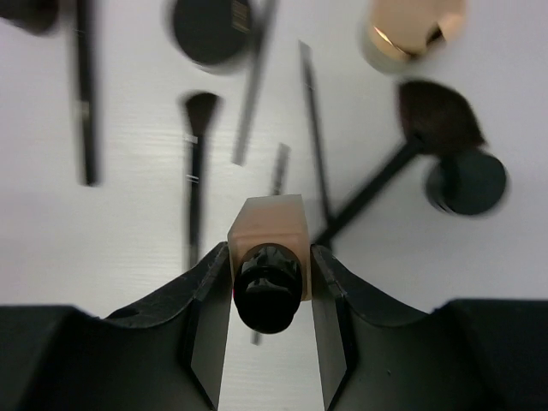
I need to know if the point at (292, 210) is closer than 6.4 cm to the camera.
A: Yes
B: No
B
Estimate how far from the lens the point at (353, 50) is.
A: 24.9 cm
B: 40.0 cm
A
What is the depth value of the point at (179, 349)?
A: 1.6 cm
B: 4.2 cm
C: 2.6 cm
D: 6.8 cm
D
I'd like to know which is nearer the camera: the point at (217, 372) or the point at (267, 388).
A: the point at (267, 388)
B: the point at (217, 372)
B
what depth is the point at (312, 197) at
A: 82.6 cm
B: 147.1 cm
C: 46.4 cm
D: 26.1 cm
D
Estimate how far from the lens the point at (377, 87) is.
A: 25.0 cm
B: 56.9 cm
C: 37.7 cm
A
